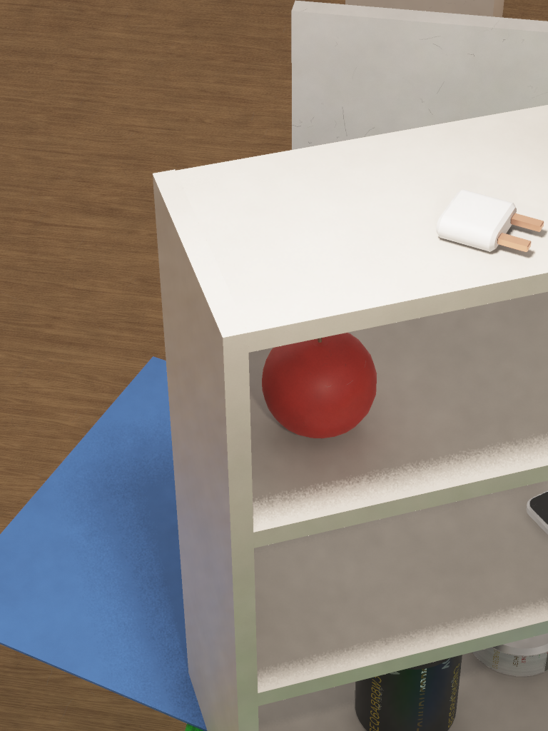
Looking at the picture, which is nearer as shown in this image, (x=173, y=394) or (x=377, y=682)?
(x=173, y=394)

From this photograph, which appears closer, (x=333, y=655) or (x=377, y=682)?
(x=333, y=655)

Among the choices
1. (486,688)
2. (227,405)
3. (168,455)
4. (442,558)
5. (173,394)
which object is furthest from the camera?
(168,455)

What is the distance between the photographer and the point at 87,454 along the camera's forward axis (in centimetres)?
153.5

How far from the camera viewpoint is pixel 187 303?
0.98m

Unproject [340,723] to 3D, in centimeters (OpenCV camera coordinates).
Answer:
(5.3, 28.7, 128.0)

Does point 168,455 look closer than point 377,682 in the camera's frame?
No

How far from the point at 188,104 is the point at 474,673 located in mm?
2049

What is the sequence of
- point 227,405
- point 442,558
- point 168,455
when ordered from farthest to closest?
point 168,455, point 442,558, point 227,405

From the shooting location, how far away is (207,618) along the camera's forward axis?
1.17 meters

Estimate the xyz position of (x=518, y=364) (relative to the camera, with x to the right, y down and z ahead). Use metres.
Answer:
(0.170, -0.001, 1.113)

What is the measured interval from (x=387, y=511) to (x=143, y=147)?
84.13 inches

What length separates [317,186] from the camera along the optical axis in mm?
994

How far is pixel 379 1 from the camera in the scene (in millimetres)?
2886

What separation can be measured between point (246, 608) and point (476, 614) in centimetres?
20.0

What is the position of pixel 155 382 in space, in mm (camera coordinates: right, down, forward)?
(-120, 17, 1612)

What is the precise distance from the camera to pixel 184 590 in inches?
49.49

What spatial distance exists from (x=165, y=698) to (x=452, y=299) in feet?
1.78

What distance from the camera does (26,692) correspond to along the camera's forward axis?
210.3cm

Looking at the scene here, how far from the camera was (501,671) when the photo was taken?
131.0 centimetres

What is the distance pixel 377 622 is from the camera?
1.15 m

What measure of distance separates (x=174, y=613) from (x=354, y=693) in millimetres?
181

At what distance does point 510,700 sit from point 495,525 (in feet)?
0.56
